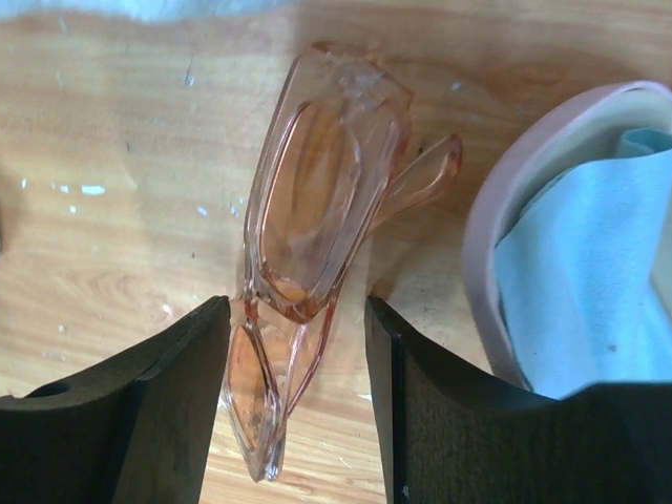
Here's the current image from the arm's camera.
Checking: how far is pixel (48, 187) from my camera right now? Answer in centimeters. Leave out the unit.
14.7
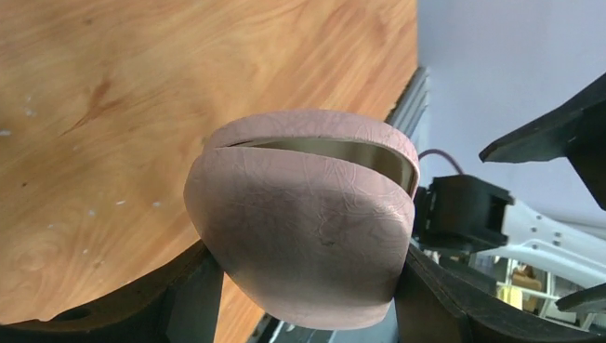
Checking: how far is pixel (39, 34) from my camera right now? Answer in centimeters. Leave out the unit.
14.1
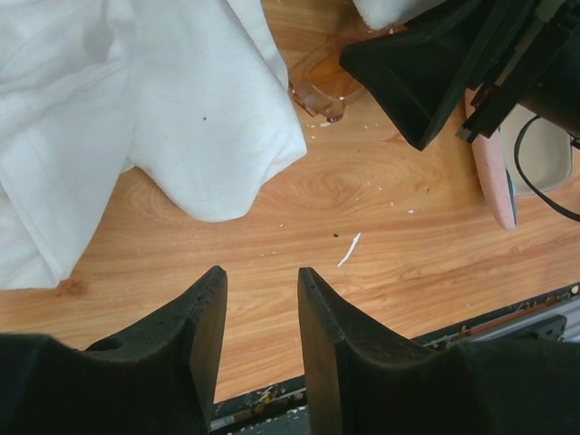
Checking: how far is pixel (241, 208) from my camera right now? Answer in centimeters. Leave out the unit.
24.2
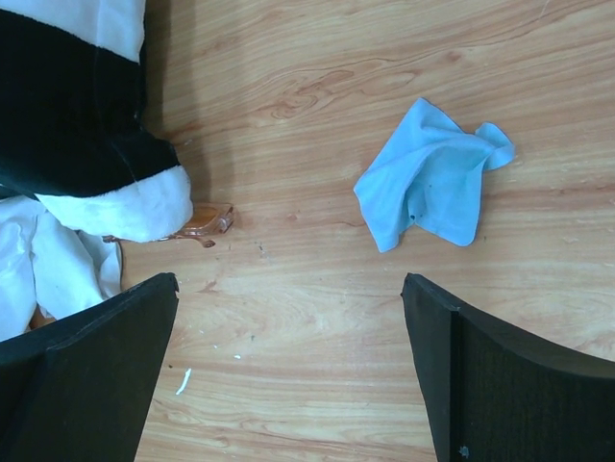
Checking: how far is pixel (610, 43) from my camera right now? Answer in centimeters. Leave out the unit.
27.4
